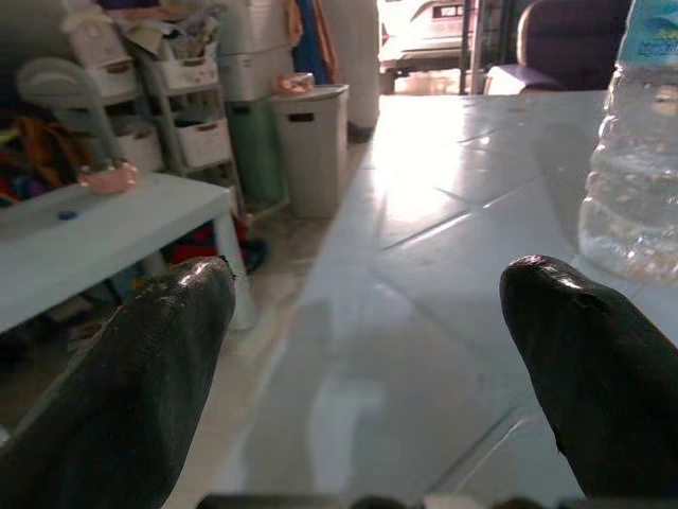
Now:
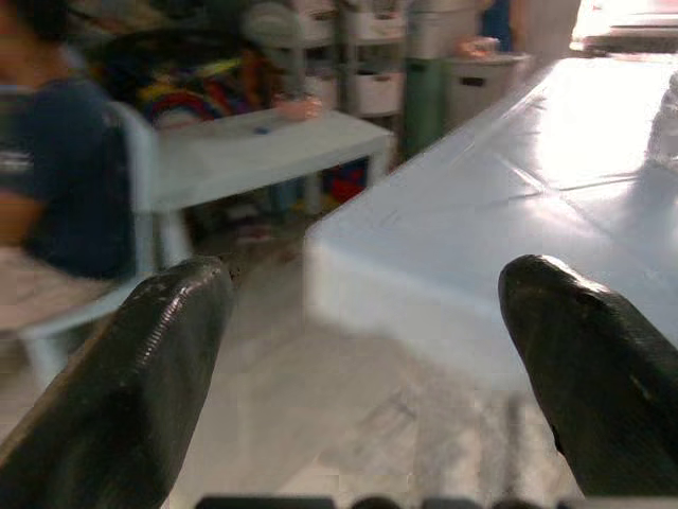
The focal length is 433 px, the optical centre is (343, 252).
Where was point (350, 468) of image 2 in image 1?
out of view
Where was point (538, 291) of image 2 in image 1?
on the gripper
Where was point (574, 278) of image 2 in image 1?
on the gripper
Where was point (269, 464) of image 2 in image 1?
out of view
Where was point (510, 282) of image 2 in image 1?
on the gripper
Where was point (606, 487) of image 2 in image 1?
on the gripper
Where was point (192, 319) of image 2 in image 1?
on the gripper
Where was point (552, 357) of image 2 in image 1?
on the gripper
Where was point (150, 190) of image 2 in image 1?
out of view
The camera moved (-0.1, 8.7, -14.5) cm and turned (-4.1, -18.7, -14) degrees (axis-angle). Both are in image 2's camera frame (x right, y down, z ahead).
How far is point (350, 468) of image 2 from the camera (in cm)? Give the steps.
Match in image 1: out of view, so can't triangulate
Estimated depth ≈ 88.5 cm
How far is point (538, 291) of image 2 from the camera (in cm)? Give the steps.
Match in image 1: it moves with the camera, so can't triangulate
Estimated depth ≈ 8.7 cm
